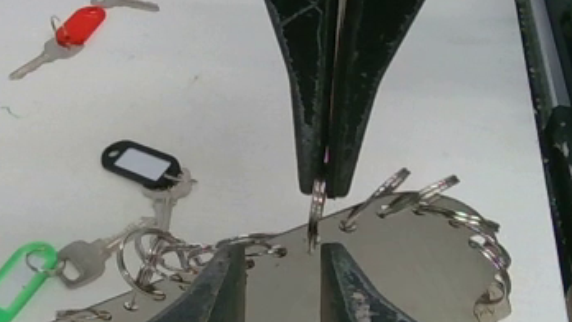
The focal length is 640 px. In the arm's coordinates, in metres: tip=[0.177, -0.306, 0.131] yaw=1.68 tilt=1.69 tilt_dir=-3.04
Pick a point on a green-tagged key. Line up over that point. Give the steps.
Green-tagged key: pixel (5, 294)
Going straight down, the gripper lands at: (280, 254)
Gap right in the picture ≈ -0.130 m
Gap up in the picture ≈ 0.075 m, ignoring height (the point only appears below the landing spot because of the viewpoint)
Picture right, in the arm's axes = (cos(yaw), sin(yaw)) = (cos(1.68), sin(1.68)) = (-0.109, 0.994)
Picture up, in the arm's axes = (-sin(yaw), cos(yaw)) = (-0.994, -0.109)
Move = gap right * picture right + gap up * picture up = -0.130 * (-0.109, 0.994) + 0.075 * (-0.994, -0.109) = (-0.060, -0.137) m
Target = tip + move = (0.177, -0.306) + (-0.060, -0.137) = (0.117, -0.443) m
Distance to move = sqrt((-0.060)^2 + (-0.137)^2) = 0.150 m
Lined up before the move (within 0.02 m)? 0.150 >= 0.02, so no
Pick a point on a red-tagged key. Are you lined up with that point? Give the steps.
Red-tagged key: pixel (74, 32)
Going straight down, the gripper lands at: (280, 254)
Gap right in the picture ≈ -0.146 m
Gap up in the picture ≈ 0.285 m
Picture right, in the arm's axes = (cos(yaw), sin(yaw)) = (cos(1.68), sin(1.68)) = (-0.109, 0.994)
Picture up, in the arm's axes = (-sin(yaw), cos(yaw)) = (-0.994, -0.109)
Move = gap right * picture right + gap up * picture up = -0.146 * (-0.109, 0.994) + 0.285 * (-0.994, -0.109) = (-0.267, -0.176) m
Target = tip + move = (0.177, -0.306) + (-0.267, -0.176) = (-0.090, -0.482) m
Distance to move = sqrt((-0.267)^2 + (-0.176)^2) = 0.320 m
Lined up (within 0.02 m)? 0.320 >= 0.02, so no
